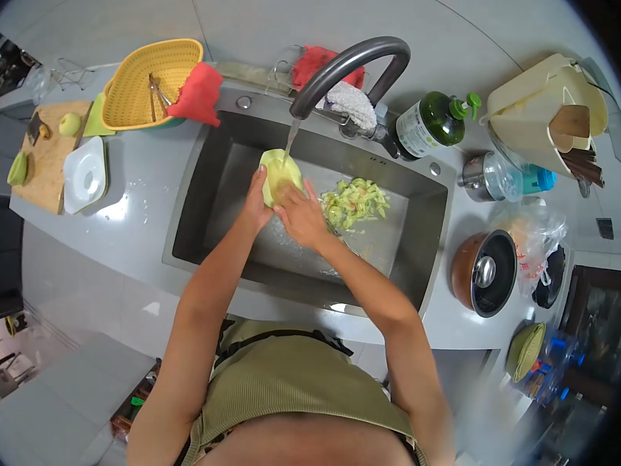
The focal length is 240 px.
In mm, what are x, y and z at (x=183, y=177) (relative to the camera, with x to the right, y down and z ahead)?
(-281, -125, 467)

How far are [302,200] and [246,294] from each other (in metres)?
0.24

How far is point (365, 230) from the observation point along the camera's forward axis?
75.0 centimetres

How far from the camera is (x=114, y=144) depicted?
1.397 ft

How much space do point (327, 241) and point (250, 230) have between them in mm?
149

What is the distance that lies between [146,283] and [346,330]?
0.49 m

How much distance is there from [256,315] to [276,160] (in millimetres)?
341

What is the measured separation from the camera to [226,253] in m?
0.38

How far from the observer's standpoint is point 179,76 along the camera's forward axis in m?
0.44

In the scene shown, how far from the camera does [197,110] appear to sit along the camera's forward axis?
39.1cm

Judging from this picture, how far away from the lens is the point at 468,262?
1.604 ft

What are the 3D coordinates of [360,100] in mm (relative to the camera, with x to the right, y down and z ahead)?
(90, -224, 355)

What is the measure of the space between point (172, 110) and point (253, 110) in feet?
0.62

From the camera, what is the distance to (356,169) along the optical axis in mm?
721

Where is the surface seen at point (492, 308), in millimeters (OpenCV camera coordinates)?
(524, 207, 506)

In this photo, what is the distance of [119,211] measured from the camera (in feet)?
1.44

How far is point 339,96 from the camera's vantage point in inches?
13.62

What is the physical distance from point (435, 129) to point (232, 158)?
0.56m
